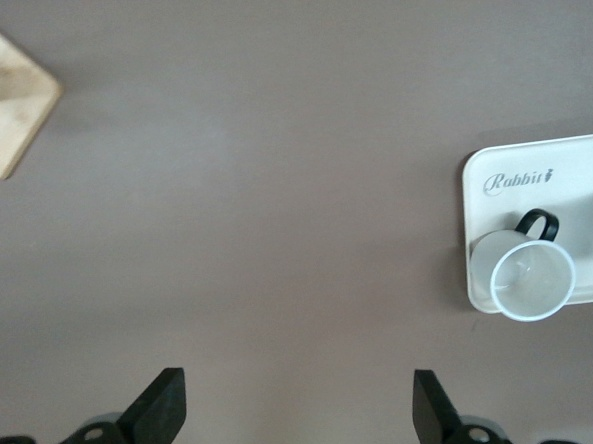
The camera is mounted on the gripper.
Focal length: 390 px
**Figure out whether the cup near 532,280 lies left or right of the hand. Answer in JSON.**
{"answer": "right"}

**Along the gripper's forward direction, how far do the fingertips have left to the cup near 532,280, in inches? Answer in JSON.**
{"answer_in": 13.5}

